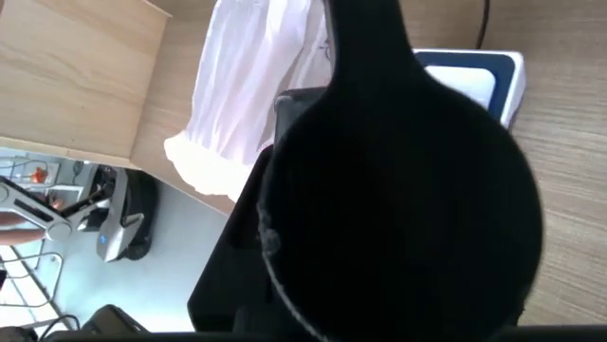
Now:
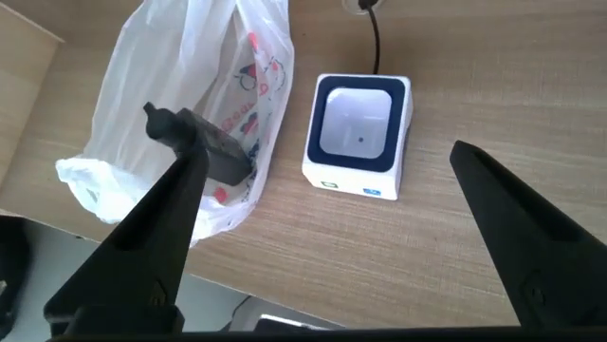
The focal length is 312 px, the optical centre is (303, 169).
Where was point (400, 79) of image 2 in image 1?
[509, 55]
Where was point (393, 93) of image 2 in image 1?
[498, 74]
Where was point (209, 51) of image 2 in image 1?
[295, 22]
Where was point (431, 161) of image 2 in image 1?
[542, 151]
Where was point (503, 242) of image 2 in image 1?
on the gripper
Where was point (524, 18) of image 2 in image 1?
out of view
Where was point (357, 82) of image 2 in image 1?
[454, 58]
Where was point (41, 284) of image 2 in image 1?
[166, 218]
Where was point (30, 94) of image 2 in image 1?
[149, 67]
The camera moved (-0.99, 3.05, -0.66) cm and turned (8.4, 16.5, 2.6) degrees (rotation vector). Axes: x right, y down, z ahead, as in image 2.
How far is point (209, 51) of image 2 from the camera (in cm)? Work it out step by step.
Match in image 1: (295, 22)
Lens distortion: small
Corrected for the turn = (295, 22) rotated by (-8.4, -16.5, -2.6) degrees = (199, 71)
Parallax in y = 71 − 51 = 20 px
Pixels from centre = 71 − 169 = -98 px
Depth = (focal length × move down − pixels from centre × move ahead) ÷ parallax = (312 × 3.05 − (-98) × (-0.66)) ÷ 20 = (951.6 − 64.68) ÷ 20 = 886.92 ÷ 20 = 44.3 cm
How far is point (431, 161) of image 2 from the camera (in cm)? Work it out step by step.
Match in image 1: (542, 151)
Lens distortion: small
Corrected for the turn = (542, 151) rotated by (-8.4, -16.5, -2.6) degrees = (423, 189)
Parallax in y = 189 − 161 = 28 px
Pixels from centre = 189 − 169 = 20 px
Depth = (focal length × move down − pixels from centre × move ahead) ÷ parallax = (312 × 3.05 − 20 × (-0.66)) ÷ 28 = (951.6 − (-13.2)) ÷ 28 = 964.8 ÷ 28 = 34.5 cm
